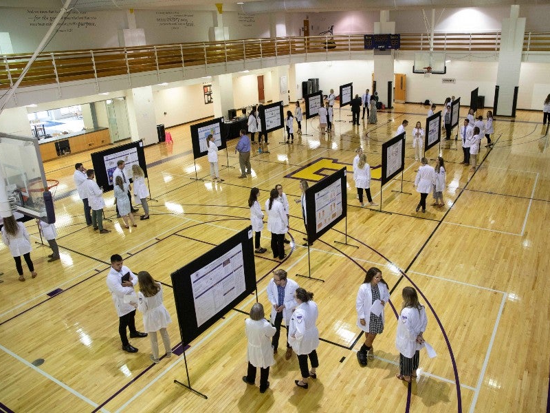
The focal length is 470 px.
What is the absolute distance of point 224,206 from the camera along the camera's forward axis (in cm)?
1353

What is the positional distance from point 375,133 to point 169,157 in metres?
9.32

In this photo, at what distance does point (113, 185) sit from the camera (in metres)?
12.2

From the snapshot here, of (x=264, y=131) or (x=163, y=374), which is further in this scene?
(x=264, y=131)

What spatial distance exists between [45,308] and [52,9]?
44.3 feet

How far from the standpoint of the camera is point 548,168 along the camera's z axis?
15395 mm

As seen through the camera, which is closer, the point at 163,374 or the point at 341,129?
the point at 163,374

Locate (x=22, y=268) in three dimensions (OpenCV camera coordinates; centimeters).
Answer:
(-543, 132, 1012)

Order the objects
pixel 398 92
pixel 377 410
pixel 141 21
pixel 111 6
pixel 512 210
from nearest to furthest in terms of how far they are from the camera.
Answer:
1. pixel 377 410
2. pixel 512 210
3. pixel 111 6
4. pixel 141 21
5. pixel 398 92

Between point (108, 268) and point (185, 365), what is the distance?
13.9 ft

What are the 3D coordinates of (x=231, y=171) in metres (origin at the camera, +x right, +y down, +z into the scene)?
(-1.58, -1.26, 16.95)

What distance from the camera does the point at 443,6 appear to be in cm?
1950

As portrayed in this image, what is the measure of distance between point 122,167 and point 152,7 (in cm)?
943

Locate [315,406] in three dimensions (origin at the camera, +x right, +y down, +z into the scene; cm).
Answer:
(54, 268, 624)

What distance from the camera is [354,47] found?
27857mm

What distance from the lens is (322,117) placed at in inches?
836

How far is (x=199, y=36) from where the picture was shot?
24.4 metres

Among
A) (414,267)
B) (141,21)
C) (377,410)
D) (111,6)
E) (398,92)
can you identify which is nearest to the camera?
(377,410)

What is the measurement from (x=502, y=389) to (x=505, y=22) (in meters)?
21.8

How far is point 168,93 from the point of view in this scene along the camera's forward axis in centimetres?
2462

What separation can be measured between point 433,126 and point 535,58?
39.0 feet

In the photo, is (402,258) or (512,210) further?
(512,210)

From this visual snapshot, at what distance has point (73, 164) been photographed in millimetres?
19054
